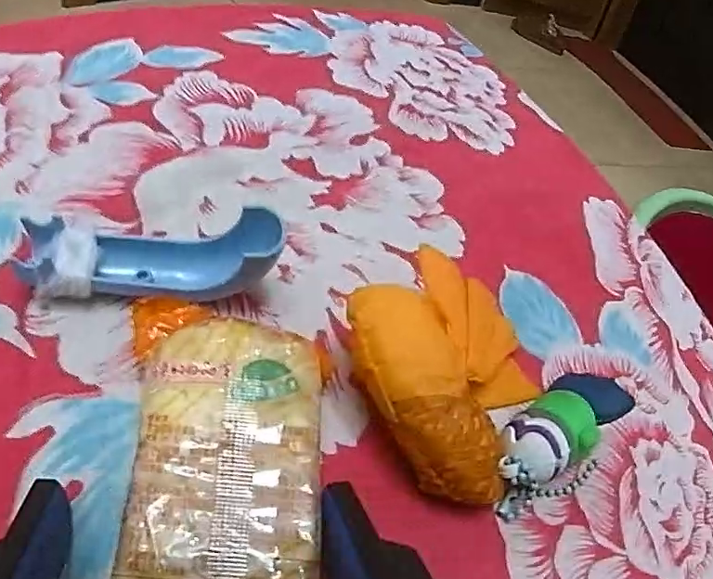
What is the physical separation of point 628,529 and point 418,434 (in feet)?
0.283

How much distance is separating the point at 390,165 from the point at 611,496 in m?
0.147

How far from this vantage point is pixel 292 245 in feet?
0.599

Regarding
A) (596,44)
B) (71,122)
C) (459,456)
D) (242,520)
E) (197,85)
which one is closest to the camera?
(242,520)

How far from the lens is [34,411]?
122 mm

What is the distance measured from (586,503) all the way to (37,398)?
157 millimetres

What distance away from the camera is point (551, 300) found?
204 millimetres

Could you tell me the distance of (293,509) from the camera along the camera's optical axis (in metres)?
0.106

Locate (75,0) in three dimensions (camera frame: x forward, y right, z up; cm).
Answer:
(139.9, -76.6, 89.4)

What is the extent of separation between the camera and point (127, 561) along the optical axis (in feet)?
0.300

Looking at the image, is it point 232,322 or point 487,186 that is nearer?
point 232,322

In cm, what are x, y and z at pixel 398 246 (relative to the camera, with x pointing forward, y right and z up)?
(19.7, 1.5, 1.5)

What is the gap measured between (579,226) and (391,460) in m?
0.153

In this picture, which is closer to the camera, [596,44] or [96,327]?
[96,327]

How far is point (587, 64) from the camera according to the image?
7.007 feet

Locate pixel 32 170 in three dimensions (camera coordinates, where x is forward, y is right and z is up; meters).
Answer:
(0.175, -0.111, 0.045)

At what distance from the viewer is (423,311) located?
13.7cm

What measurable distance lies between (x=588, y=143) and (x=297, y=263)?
5.419ft

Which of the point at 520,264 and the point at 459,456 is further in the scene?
the point at 520,264

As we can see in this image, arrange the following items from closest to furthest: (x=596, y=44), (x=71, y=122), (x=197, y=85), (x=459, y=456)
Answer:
(x=459, y=456)
(x=71, y=122)
(x=197, y=85)
(x=596, y=44)

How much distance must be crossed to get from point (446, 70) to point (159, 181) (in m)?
0.193

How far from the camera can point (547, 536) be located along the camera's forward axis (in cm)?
14.3

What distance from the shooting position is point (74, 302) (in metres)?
0.146
